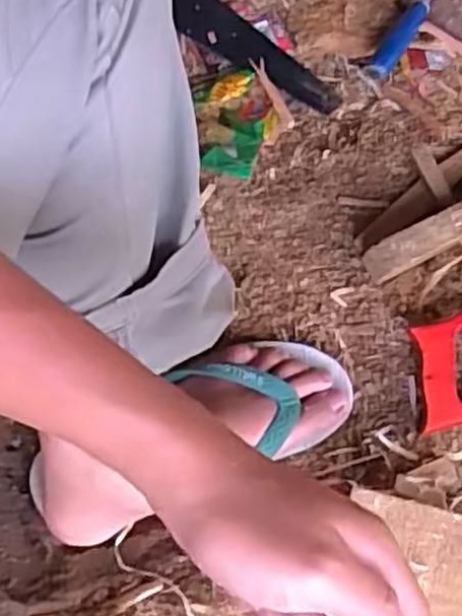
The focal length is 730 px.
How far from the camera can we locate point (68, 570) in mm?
608

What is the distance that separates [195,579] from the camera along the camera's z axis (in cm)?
58.3

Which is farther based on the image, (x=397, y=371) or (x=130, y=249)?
(x=397, y=371)

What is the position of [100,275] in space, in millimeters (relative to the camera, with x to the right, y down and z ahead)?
(-76, -20, 444)

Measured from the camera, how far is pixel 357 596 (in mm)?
284

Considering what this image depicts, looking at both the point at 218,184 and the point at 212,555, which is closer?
the point at 212,555

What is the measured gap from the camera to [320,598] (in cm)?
28.3

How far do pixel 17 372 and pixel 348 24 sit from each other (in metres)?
0.566

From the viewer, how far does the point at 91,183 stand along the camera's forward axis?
394 millimetres

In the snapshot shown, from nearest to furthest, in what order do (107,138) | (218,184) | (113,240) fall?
(107,138) → (113,240) → (218,184)

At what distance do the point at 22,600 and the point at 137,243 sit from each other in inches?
12.43

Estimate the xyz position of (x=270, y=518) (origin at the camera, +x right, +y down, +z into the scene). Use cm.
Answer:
(1.6, 8.0, 28.8)

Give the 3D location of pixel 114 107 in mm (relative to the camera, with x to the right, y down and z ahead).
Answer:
(-59, -102, 371)

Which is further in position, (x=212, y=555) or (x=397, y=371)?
(x=397, y=371)

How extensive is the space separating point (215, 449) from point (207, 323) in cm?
19.9

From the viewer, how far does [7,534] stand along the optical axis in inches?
24.73

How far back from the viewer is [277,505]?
0.292 meters

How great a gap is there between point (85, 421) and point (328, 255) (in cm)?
40.7

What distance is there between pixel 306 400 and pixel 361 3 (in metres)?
0.418

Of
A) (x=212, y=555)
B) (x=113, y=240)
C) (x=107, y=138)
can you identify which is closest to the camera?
(x=212, y=555)

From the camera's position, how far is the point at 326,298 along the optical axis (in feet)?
2.163

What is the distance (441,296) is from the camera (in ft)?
2.112

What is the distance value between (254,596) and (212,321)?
23.2 cm
